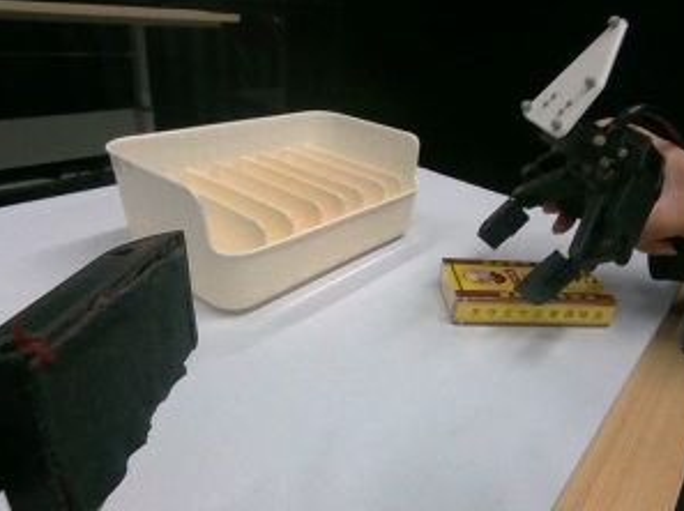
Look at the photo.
Prompt: teleop here, will the cream divided tray fit between the pads at 4 inches open? (yes/no)
Response: No

Prompt: At what distance from the camera does the cream divided tray appear (inches)? Reply in plain English.
Response: Its depth is about 15.2 inches.

